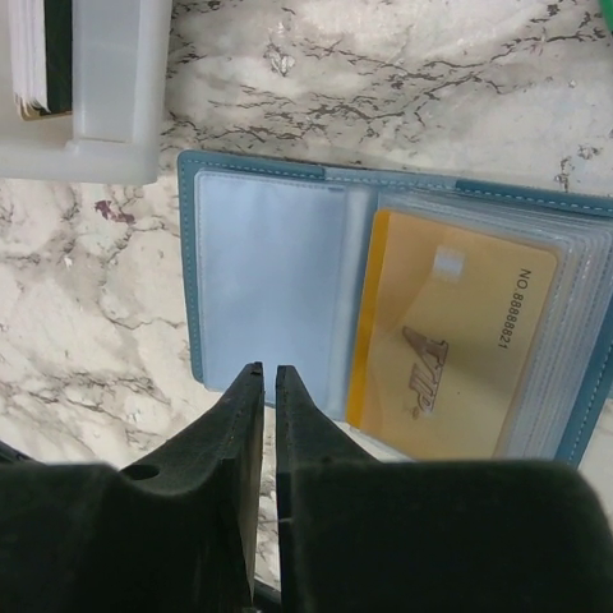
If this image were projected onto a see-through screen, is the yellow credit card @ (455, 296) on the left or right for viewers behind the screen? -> left
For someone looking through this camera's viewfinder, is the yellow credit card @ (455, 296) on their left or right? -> right
